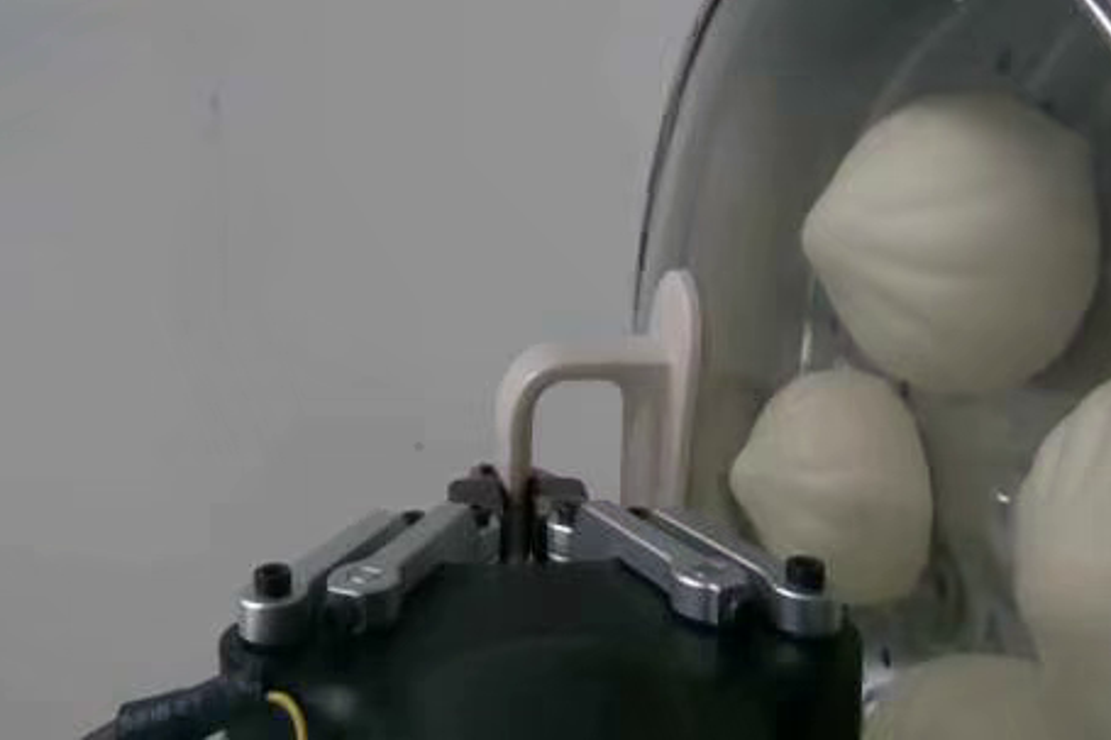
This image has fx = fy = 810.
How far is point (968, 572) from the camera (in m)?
0.232
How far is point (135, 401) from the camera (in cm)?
53.8
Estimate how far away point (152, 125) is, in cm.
52.0
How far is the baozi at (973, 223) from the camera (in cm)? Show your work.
Physical size ≈ 7.3 cm
Edge pixels: (880, 365), (1045, 117)
Size in pixels = √((1045 - 880)² + (365 - 117)²) = 298 px
Distance from the camera = focal length · physical size / size in pixels = 810 · 7.3 / 298 = 19.8 cm
